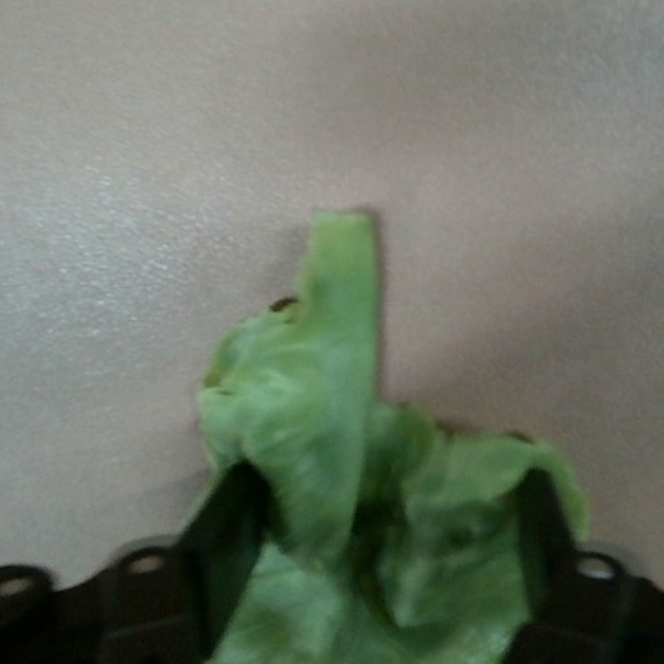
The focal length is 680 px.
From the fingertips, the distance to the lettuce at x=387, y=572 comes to 2.4 centimeters.
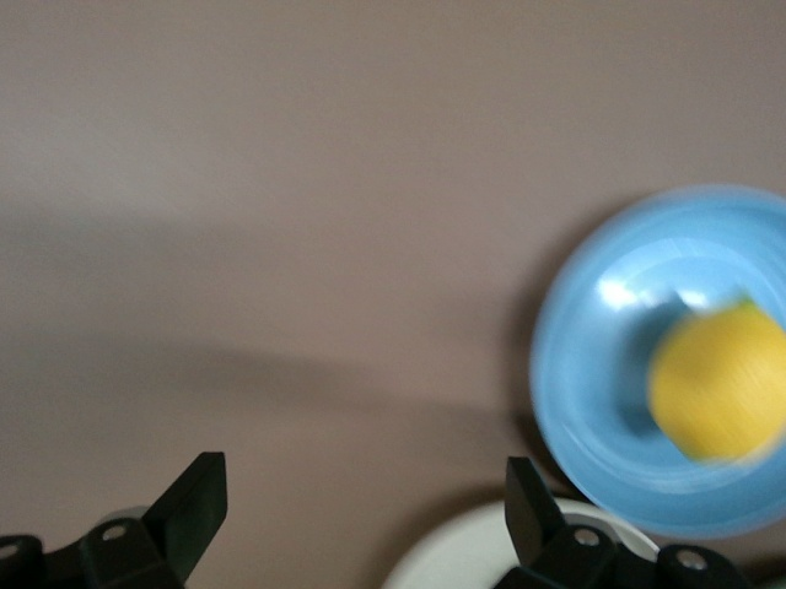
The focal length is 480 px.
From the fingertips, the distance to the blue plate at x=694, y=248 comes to 22.8 centimeters.
